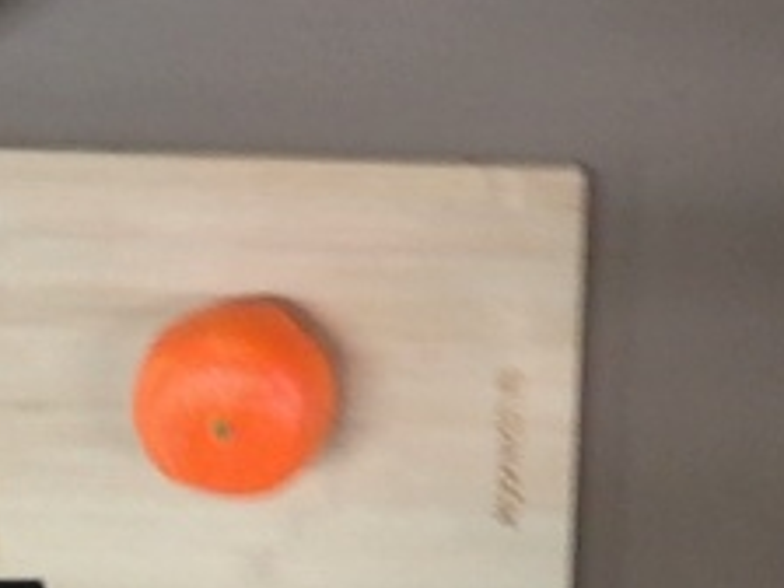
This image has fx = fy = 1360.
For the orange near column 239, row 383, the width is 73 mm.
The orange near column 239, row 383 is at a depth of 495 mm.
